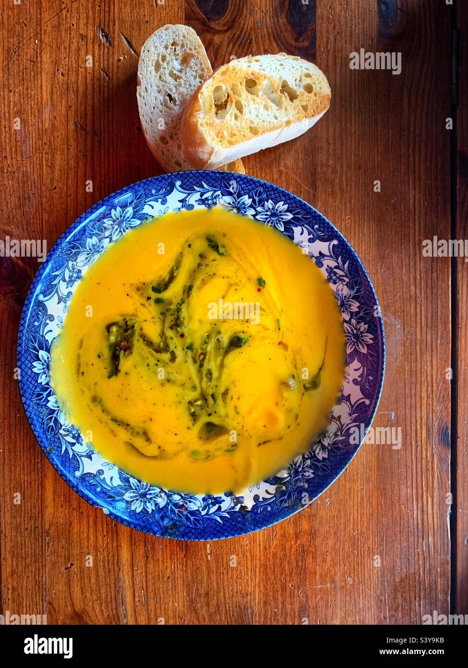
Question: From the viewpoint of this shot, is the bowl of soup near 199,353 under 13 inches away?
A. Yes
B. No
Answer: B.

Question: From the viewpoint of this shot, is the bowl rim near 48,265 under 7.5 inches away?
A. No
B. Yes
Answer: A.

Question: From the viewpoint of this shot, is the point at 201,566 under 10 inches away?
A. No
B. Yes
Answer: A.

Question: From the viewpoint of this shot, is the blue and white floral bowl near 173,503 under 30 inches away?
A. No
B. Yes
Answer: B.

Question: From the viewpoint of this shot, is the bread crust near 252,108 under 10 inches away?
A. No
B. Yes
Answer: A.

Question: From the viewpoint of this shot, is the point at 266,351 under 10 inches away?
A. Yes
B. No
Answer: B.

